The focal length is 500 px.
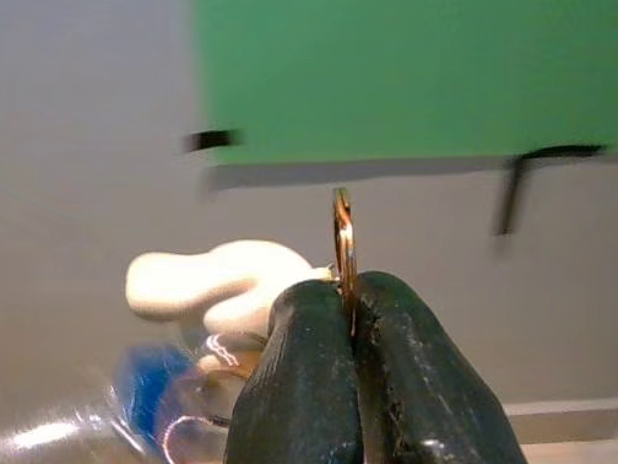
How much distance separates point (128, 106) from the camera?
1.505ft

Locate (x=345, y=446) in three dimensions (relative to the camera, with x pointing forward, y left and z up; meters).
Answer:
(0.055, -0.004, -0.024)

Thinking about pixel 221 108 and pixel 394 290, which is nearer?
pixel 394 290

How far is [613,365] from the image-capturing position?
2.553ft

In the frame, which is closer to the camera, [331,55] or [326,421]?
[326,421]

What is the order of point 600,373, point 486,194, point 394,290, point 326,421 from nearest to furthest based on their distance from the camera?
point 326,421 < point 394,290 < point 486,194 < point 600,373

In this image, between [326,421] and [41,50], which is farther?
[41,50]

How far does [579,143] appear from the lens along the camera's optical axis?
503 millimetres

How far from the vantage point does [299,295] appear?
80 millimetres

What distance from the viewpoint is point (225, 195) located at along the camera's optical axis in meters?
0.518

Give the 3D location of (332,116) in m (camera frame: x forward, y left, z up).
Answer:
(0.473, -0.022, 0.109)

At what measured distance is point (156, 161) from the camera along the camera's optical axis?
49.4cm

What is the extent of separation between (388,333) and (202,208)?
18.69 inches

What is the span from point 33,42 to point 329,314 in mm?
460

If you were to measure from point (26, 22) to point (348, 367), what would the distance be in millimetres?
468

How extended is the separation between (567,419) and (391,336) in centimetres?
91.7

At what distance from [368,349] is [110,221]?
1.689 ft

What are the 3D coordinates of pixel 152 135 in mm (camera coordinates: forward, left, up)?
(476, 151, 92)

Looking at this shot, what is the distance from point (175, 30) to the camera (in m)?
0.419

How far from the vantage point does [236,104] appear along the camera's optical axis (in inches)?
18.10

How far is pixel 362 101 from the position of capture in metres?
0.466

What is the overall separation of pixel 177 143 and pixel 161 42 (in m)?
0.095

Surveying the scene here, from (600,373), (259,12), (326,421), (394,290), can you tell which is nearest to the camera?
(326,421)
